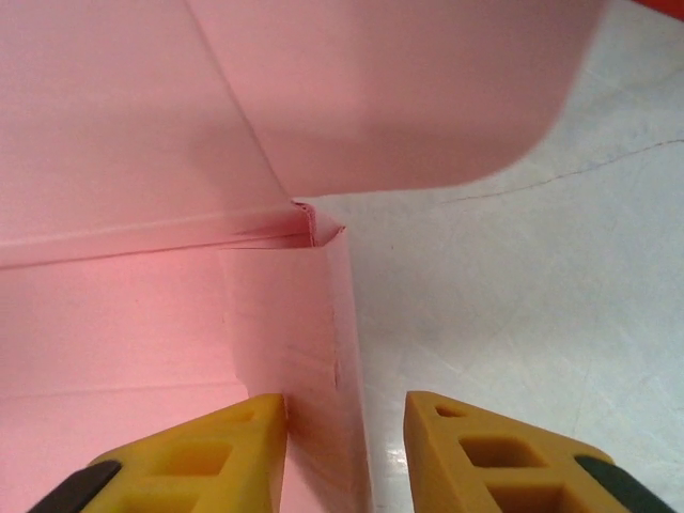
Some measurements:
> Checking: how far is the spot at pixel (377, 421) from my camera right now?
~12.5 cm
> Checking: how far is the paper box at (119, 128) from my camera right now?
~12.1 cm
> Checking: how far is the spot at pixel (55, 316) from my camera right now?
~13.2 cm
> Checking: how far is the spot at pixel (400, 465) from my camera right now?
~12.6 cm
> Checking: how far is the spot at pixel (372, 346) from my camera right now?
~12.2 cm
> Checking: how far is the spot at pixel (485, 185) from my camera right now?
~11.2 cm
